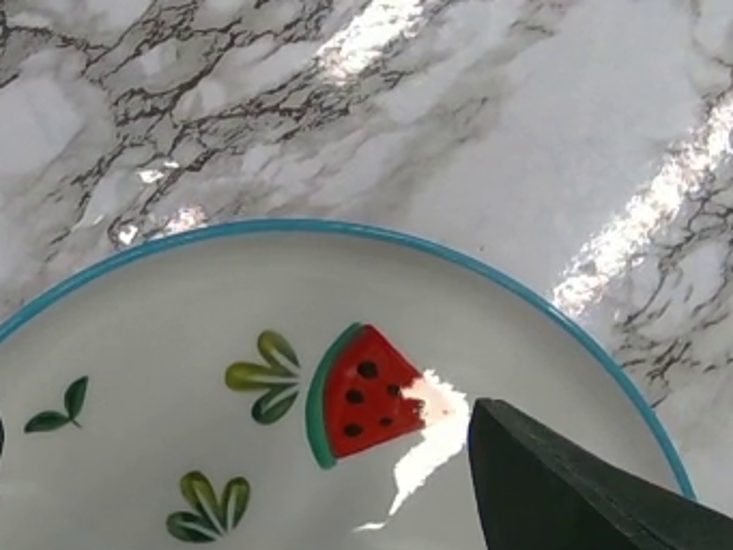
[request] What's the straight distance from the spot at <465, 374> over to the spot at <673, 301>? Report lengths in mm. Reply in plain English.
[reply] roughly 68 mm
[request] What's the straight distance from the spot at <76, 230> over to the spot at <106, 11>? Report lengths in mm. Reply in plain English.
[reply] roughly 57 mm
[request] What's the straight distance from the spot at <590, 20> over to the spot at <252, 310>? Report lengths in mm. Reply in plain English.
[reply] roughly 122 mm
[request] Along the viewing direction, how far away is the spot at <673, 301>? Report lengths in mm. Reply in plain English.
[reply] It's 241 mm away.
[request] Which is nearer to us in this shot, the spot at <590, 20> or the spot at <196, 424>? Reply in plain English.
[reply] That's the spot at <196, 424>.
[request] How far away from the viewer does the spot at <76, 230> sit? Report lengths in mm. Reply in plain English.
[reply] I'd estimate 213 mm.
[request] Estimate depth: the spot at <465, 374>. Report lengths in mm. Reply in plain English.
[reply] Looks like 212 mm.
